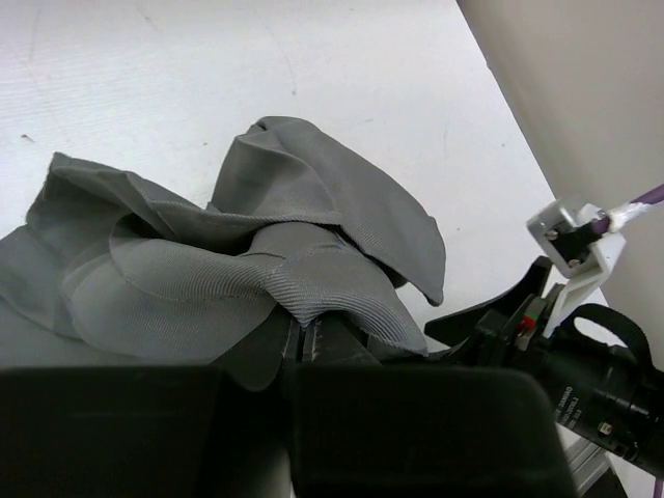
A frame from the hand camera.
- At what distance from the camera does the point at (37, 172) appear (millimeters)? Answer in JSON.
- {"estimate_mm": 343}
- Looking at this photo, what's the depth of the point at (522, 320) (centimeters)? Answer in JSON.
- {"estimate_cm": 23.4}
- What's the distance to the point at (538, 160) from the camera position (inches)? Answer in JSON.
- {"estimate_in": 23.4}
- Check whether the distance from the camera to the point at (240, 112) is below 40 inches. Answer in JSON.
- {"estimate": true}
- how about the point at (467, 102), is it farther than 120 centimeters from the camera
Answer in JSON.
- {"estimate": false}
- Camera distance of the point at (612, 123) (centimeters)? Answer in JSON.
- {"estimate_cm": 52.2}
